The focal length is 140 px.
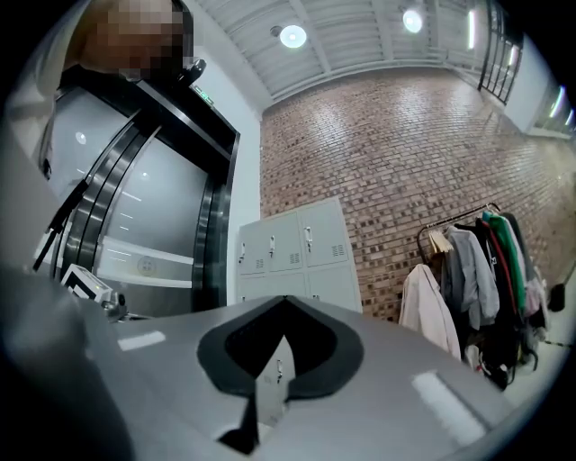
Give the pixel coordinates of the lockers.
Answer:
(292, 242)

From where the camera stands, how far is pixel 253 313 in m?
0.070
